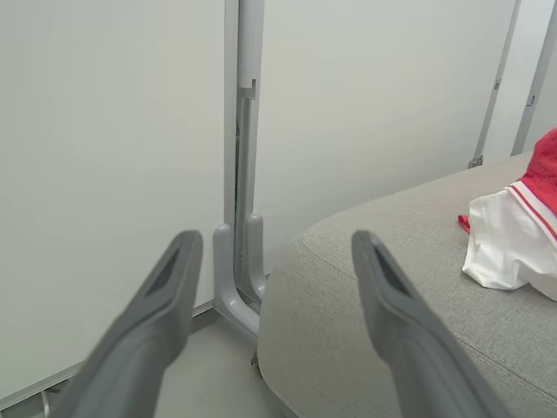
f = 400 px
distance camera the grey post at (243, 179)
No need to be exact.
0.75 m
Work out how far the surface at (442, 194) is from the camera's viewpoint. No need to be exact.
0.63 m
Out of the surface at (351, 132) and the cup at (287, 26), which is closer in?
I don't see any cup in this image.
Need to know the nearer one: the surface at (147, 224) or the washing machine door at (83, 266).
I don't see any washing machine door in this image.
